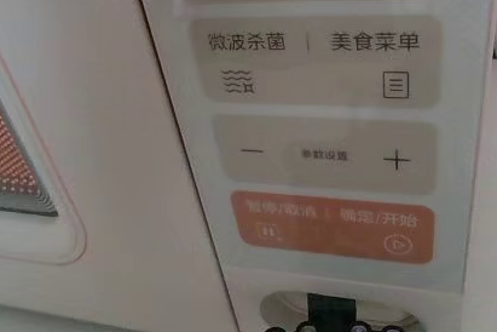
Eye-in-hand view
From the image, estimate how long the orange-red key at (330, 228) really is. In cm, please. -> 5.8 cm
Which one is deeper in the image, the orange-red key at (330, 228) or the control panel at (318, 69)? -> the orange-red key
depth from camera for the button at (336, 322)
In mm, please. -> 128 mm
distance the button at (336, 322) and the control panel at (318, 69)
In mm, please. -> 69 mm
